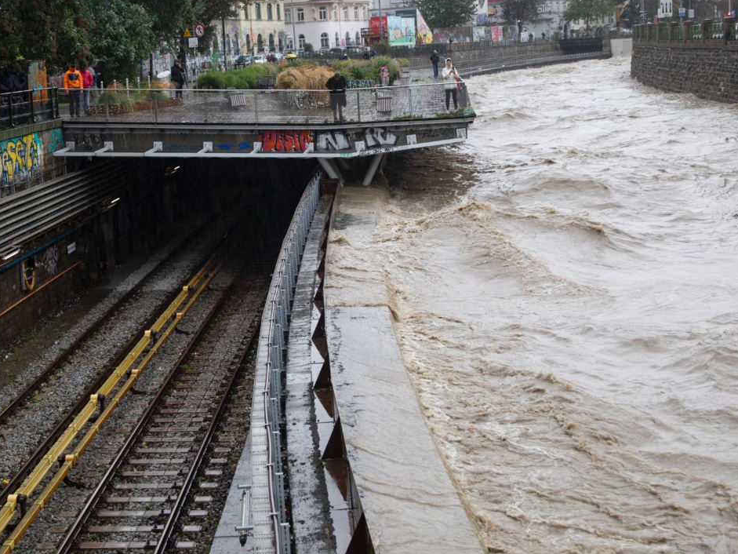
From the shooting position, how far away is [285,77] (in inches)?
1464

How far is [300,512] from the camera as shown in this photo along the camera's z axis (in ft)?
32.5

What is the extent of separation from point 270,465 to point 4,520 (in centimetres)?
611

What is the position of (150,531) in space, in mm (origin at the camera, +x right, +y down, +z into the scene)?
(-2793, 3251, 14027)

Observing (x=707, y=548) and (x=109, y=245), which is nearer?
(x=707, y=548)

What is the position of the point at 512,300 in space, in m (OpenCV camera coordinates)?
(2.47, 0.40, 19.26)

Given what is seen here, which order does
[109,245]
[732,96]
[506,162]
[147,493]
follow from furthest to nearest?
1. [732,96]
2. [506,162]
3. [109,245]
4. [147,493]

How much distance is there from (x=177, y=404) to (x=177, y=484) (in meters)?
3.42

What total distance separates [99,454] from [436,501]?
7.66m

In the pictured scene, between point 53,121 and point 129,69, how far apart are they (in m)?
8.36

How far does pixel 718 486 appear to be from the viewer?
12120 millimetres

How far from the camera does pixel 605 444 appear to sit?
1310cm

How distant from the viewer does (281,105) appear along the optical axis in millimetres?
27200

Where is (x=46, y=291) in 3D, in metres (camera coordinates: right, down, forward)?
(-7.29, 0.33, 24.73)

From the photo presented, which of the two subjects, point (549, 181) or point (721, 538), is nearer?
point (721, 538)

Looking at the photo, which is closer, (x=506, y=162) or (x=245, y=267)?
(x=245, y=267)

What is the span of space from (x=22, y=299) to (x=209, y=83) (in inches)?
611

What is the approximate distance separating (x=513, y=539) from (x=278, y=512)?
2.74m

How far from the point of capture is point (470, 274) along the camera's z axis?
21.0 metres

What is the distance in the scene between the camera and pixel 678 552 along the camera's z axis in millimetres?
10685

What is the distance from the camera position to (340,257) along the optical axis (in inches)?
796

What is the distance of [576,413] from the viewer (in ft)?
45.9

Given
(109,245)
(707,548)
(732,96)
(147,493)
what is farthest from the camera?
(732,96)
